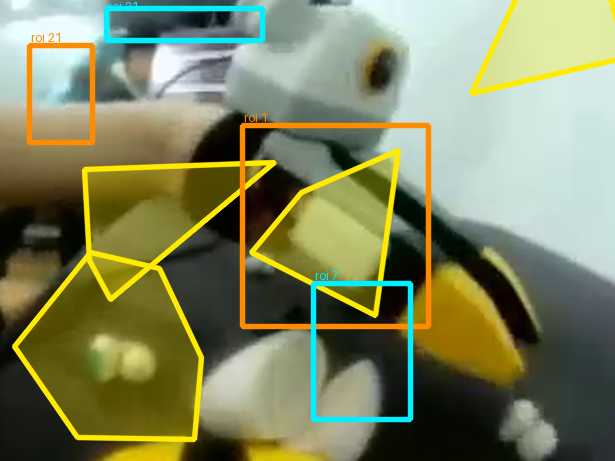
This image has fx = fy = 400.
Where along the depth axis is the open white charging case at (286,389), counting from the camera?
11.1 cm
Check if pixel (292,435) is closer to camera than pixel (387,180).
yes
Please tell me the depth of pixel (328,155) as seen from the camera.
16.8 cm
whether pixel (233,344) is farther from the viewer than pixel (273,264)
no
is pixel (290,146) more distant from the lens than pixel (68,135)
no
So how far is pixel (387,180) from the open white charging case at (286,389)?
11.2 cm
